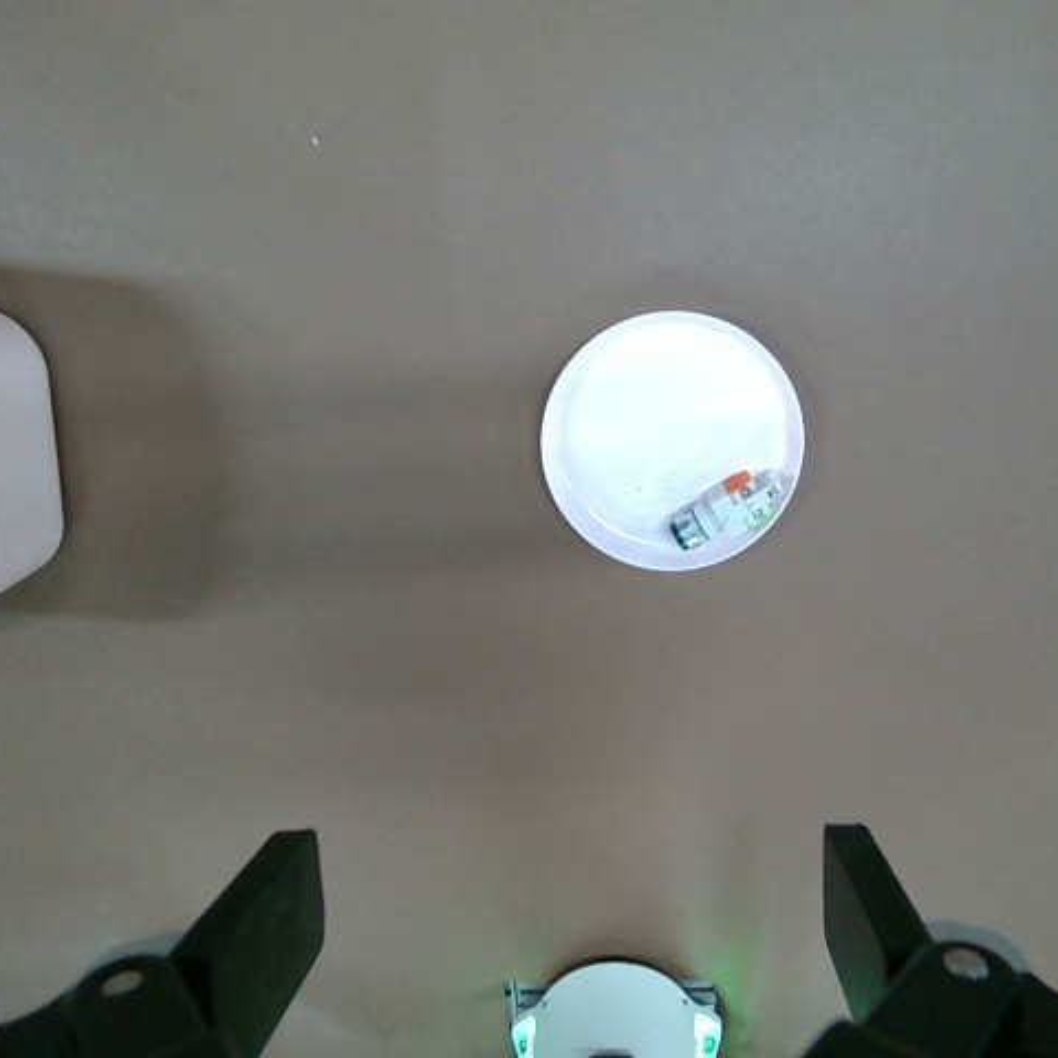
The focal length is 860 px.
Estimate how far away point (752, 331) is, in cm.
59.2
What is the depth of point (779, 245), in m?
0.575
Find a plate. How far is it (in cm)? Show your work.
Location: (671, 406)
Endpoints: (541, 440), (803, 440)
Apparent size = 803 - 541 = 262 px
True size ~ 18.5 cm
Depth = focal length * true size / apparent size = 860 * 18.5 / 262 = 60.7 cm
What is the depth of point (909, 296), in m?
0.583
